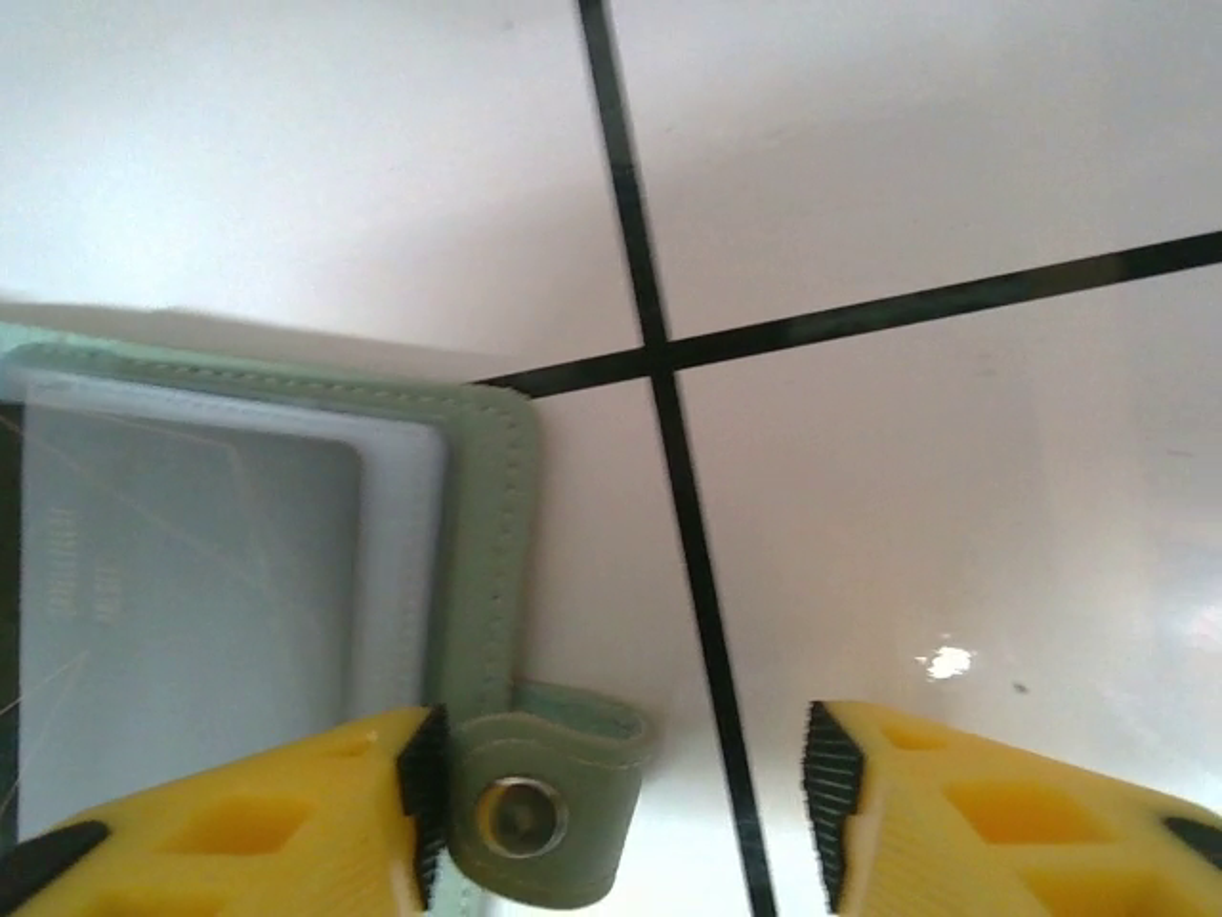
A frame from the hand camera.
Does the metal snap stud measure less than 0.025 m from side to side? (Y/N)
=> Y.
